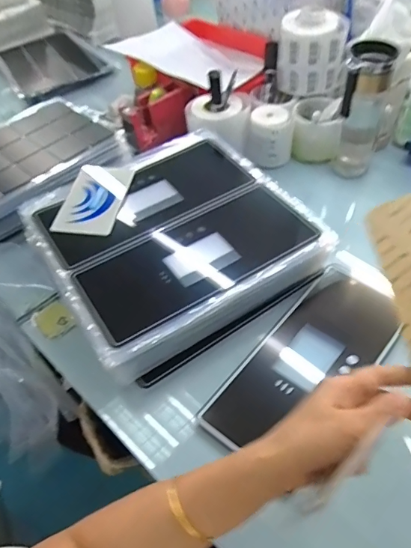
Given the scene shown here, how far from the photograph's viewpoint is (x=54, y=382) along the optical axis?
0.663 m

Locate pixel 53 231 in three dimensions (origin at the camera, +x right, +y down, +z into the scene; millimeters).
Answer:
(-199, -53, 587)

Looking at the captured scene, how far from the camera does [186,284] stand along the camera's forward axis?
1.671 feet

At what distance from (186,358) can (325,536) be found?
0.877ft

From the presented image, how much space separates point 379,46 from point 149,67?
1.331 ft

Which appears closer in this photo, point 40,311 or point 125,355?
point 125,355

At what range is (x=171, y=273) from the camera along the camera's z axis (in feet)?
1.696

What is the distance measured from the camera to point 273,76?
0.784 meters

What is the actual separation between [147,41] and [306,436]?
0.866m

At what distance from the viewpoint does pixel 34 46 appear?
1.113 meters

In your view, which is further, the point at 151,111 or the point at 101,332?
the point at 151,111

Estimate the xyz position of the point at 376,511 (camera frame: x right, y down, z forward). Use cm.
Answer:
(20.3, 28.1, 47.5)

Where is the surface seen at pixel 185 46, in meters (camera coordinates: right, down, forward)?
(-0.039, -0.452, 0.924)

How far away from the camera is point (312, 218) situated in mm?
559

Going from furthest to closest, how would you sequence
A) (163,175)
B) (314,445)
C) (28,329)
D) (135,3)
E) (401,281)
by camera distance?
(135,3), (163,175), (28,329), (401,281), (314,445)

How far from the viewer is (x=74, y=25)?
120.5 cm

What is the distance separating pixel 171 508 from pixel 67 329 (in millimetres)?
300

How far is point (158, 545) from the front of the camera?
1.086 ft

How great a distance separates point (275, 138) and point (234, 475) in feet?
1.800

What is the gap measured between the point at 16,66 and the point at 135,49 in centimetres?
38.3

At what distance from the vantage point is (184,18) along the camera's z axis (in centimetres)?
95.5

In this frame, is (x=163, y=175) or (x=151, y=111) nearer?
(x=163, y=175)

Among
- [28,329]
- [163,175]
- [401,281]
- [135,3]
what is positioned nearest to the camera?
[401,281]
